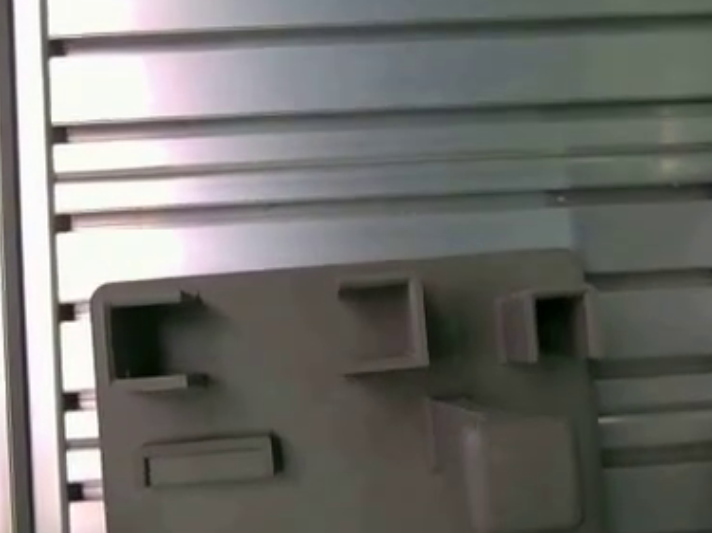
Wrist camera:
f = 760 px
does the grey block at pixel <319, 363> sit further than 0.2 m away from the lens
yes
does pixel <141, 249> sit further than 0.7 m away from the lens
no
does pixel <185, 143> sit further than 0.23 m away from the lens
yes
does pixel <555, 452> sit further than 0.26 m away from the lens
no
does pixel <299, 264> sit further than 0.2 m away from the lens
yes
